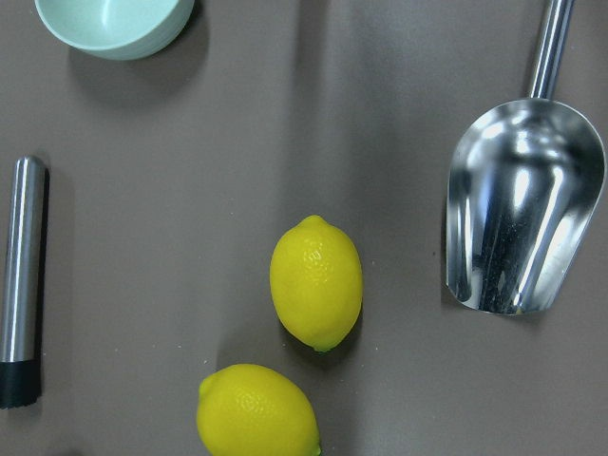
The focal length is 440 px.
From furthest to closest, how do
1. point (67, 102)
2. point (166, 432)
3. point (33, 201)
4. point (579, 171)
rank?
point (67, 102)
point (33, 201)
point (166, 432)
point (579, 171)

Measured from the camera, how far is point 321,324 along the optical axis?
28.1 cm

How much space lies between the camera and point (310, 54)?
0.369 m

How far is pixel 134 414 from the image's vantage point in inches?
13.84

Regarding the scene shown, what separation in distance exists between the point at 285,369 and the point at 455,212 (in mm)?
173

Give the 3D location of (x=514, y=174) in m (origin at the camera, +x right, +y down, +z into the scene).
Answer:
(0.144, -0.036, 0.303)

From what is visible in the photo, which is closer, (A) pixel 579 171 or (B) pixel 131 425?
(A) pixel 579 171

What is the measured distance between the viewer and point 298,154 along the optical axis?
35.9cm

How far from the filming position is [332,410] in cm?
32.8

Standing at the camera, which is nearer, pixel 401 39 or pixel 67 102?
pixel 401 39

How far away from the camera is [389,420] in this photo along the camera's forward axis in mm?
321

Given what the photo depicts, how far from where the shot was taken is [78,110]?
0.396 metres

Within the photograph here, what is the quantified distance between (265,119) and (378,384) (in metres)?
0.228

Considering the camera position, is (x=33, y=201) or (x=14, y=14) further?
(x=14, y=14)

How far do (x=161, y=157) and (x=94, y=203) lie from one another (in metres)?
0.072

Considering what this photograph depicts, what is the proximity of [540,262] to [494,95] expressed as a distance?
0.134 metres

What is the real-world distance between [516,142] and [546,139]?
0.74 inches

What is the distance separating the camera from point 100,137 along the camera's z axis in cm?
38.9

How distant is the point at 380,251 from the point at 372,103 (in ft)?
0.393

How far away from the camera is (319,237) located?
0.290 m

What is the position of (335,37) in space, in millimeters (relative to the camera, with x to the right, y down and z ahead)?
(26, -158, 367)

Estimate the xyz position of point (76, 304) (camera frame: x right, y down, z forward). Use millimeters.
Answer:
(-194, 66, 372)

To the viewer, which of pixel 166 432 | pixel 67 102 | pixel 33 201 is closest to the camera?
pixel 166 432
